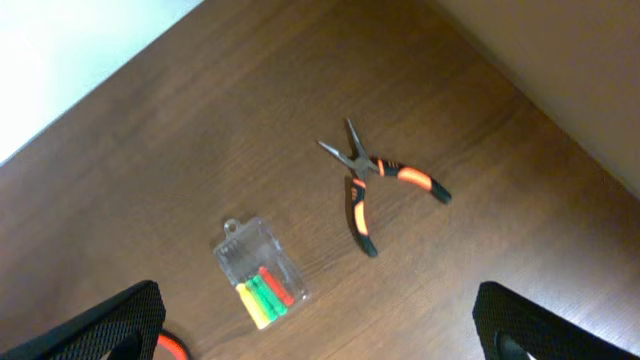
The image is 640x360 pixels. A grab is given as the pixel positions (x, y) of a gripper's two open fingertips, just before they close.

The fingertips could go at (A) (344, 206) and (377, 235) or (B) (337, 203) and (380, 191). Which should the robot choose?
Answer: B

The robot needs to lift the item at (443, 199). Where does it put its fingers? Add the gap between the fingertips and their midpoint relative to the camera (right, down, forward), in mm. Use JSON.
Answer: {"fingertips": [[381, 154], [385, 184]], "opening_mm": 37, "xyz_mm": [79, -11, 387]}

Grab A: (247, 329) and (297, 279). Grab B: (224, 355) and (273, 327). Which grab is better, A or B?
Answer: A

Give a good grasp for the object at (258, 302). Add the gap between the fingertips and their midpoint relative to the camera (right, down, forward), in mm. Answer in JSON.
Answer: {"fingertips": [[245, 313], [289, 278]], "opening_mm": 66, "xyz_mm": [-58, 137, 379]}

